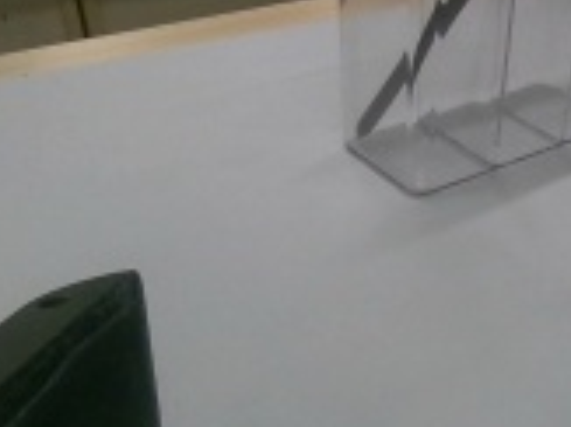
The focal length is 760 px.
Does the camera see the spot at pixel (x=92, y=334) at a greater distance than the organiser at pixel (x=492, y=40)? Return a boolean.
False
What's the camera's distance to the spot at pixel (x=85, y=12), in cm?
153.0 centimetres.
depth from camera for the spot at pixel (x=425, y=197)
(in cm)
30.8 centimetres.
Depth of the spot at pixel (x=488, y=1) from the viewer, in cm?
27.3 centimetres.
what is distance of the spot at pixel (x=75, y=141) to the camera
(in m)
0.364 metres.
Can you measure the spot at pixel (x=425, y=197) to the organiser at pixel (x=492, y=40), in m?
0.068 metres.
